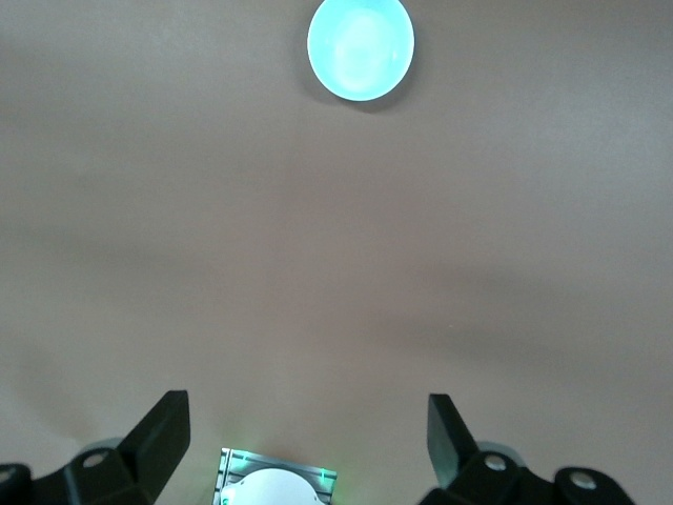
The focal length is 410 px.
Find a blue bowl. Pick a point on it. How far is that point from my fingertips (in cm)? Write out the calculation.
Where the fingertips would meet: at (312, 402), depth ≈ 16.4 cm
Blue bowl: at (361, 39), depth ≈ 49.0 cm
Ahead = object depth − fingertip depth = 49.0 − 16.4 = 32.6 cm
Right of the fingertips ≈ 3.7 cm
Down from the fingertips ≈ -31.9 cm
Distance = √(ahead² + right² + down²) = √(32.6² + 3.7² + (-31.9)²) = 45.8 cm
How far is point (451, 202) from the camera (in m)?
0.544
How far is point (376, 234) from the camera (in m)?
0.560
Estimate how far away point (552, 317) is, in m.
0.584
